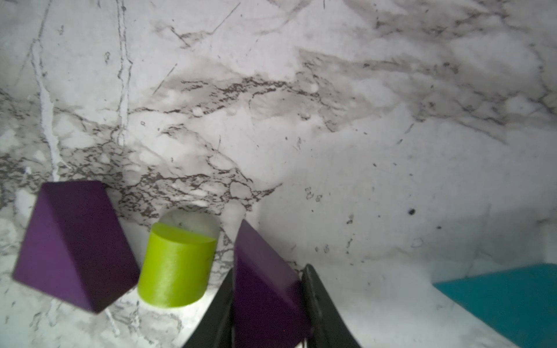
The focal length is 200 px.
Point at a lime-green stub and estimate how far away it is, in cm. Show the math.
Location: (180, 251)
Endpoints: (144, 261), (208, 276)
Apparent size = sqrt((208 - 144)^2 + (276 - 261)^2) = 66 px
Actual size ≈ 3.2 cm
Depth = focal length * actual size / apparent size = 200 * 3.2 / 66 = 9.7 cm
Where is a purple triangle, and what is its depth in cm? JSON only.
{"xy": [76, 261], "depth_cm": 8.3}
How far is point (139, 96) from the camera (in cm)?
11.3
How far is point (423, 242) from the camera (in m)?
0.10
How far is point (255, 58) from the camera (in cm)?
11.0
